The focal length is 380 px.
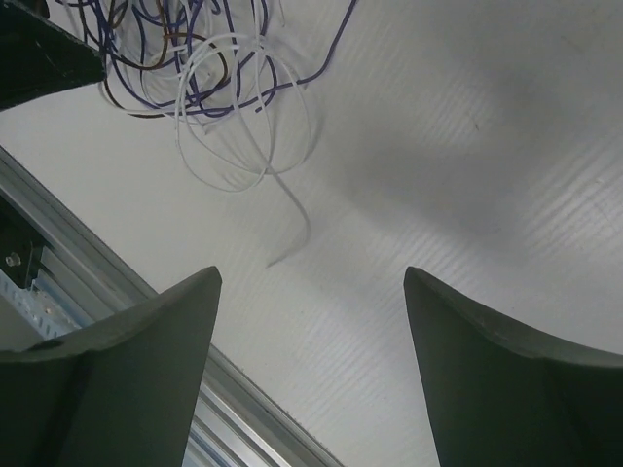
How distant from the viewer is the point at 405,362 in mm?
219

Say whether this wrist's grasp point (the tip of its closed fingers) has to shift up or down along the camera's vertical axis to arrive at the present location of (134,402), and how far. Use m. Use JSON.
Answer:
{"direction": "down", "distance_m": 0.018}

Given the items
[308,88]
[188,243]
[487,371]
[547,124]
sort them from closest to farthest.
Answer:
[487,371], [547,124], [308,88], [188,243]

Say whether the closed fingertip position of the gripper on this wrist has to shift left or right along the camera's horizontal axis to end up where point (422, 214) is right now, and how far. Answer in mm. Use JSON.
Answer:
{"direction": "right", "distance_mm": 57}

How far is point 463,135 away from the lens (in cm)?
17.2

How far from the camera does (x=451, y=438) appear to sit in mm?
100

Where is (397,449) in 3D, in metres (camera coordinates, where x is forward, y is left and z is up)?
(0.239, -0.054, -0.133)

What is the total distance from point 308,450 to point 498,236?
8.11 inches

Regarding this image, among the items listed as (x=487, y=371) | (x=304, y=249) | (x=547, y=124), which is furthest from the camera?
(x=304, y=249)

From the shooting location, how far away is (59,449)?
6.2 centimetres

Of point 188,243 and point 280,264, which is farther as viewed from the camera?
point 188,243

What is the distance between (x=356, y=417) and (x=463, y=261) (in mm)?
129

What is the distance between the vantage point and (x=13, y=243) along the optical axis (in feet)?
1.132

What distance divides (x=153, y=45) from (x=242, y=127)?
0.079 meters

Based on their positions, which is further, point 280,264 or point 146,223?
point 146,223

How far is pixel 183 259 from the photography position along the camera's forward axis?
27.1 centimetres

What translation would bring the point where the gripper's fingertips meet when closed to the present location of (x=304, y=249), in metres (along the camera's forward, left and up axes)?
(0.076, 0.004, 0.011)

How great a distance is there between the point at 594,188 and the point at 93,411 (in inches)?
7.40

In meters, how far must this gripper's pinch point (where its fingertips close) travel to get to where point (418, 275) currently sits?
0.042

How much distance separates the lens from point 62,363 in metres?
0.061

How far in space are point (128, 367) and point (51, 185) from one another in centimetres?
30.3

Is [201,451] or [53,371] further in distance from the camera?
[201,451]

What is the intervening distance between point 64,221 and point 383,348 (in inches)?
11.12

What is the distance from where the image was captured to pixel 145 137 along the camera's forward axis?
25.3 centimetres

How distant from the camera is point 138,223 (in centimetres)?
28.0

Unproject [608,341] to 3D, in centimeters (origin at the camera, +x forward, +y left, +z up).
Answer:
(17.1, -13.5, -4.7)

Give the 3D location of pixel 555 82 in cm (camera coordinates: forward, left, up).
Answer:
(15.2, -9.8, 6.3)
